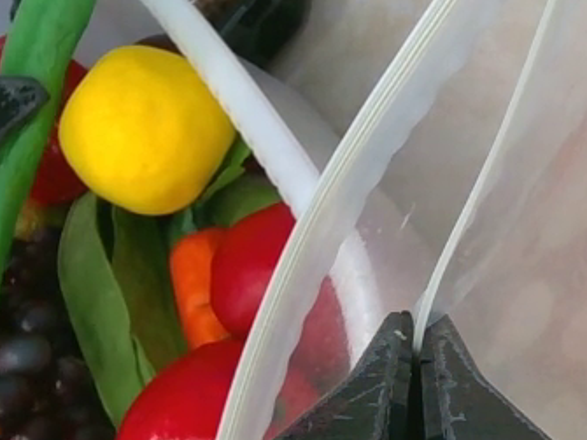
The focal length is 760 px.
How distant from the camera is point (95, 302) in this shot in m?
0.381

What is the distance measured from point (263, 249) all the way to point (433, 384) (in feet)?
0.741

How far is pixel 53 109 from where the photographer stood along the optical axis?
0.383m

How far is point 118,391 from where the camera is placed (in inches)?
14.09

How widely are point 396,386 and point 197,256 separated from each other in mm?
279

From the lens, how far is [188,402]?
0.296 metres

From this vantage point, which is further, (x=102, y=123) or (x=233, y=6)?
(x=233, y=6)

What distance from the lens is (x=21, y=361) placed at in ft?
1.144

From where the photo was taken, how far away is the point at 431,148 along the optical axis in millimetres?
435

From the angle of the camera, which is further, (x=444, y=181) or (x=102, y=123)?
(x=444, y=181)

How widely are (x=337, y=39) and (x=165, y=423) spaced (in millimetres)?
295

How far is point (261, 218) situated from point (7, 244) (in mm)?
115

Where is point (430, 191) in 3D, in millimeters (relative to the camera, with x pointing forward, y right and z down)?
(429, 79, -16)

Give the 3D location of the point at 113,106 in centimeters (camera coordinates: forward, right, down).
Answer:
(35.4, -7.7, -5.0)

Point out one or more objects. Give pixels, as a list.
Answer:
- zipper (375, 104)

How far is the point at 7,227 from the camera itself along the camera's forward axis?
36.4cm

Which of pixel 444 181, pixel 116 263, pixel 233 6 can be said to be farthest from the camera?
pixel 233 6

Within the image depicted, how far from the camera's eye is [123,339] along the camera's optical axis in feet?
1.206
